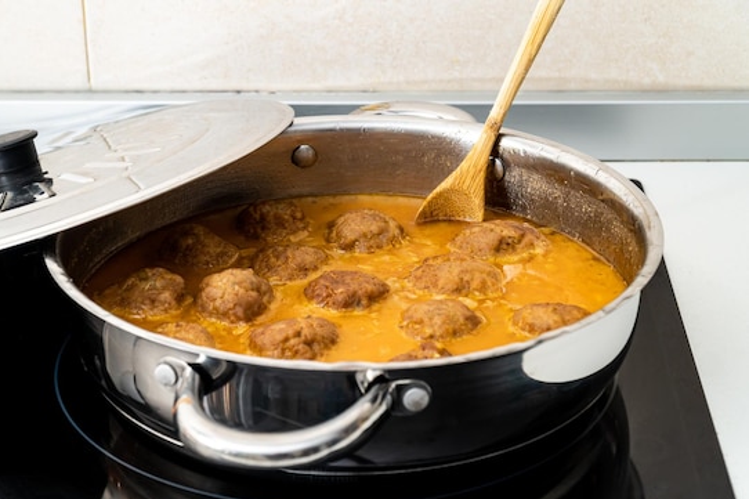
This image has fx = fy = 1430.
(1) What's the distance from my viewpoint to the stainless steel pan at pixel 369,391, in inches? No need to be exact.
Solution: Roughly 23 inches.
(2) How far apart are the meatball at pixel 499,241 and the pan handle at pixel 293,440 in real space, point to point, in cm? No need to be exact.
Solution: Best guess: 28 centimetres.
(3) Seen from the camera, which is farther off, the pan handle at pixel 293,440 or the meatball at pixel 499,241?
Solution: The meatball.
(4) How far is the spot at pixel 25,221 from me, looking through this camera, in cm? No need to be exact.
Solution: I'd estimate 67 centimetres.
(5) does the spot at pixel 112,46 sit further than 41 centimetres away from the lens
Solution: yes
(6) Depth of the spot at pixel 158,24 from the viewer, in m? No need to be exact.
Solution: I'd say 0.97 metres.
